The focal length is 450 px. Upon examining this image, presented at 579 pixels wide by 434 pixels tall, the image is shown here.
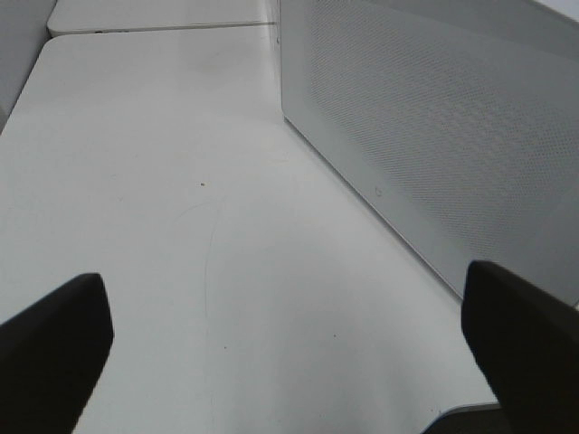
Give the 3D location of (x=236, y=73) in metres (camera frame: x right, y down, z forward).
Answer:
(-0.072, -0.173, 0.626)

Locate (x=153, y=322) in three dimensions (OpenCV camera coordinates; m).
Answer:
(-0.117, 0.109, 0.390)

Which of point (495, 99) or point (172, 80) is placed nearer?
point (495, 99)

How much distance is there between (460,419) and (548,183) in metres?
0.193

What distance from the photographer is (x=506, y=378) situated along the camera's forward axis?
0.339ft

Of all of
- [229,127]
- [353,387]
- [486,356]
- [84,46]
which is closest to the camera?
[486,356]

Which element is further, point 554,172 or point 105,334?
point 554,172

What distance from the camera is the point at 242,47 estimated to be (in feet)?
2.198

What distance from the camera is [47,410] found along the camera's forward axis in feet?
0.303

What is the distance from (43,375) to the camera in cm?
9.1

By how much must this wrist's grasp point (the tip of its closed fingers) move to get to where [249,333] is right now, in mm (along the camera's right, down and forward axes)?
(-33, 84, 261)

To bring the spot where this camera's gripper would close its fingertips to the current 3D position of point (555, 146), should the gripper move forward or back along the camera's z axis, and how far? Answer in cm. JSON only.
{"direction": "forward", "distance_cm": 12.7}

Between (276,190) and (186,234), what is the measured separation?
0.106m

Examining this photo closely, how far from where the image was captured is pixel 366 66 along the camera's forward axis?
0.367 m

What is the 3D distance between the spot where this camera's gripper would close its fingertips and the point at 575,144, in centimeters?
20.0

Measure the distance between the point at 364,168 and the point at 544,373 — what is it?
355 millimetres

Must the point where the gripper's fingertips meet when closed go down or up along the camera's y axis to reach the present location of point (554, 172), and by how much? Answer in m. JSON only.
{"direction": "up", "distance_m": 0.046}

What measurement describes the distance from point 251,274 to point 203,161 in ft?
0.535

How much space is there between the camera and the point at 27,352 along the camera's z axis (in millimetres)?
86

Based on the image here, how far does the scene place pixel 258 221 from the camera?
1.504 ft

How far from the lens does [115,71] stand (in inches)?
25.00

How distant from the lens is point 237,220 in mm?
461

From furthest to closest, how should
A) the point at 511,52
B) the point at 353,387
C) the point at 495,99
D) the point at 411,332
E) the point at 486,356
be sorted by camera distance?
the point at 411,332 > the point at 353,387 > the point at 495,99 > the point at 511,52 > the point at 486,356

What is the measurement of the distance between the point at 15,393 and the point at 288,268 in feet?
1.132

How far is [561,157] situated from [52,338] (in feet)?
0.844

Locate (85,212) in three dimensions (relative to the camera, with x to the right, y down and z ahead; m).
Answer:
(-0.212, 0.017, 0.471)

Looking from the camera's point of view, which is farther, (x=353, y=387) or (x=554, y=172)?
(x=353, y=387)
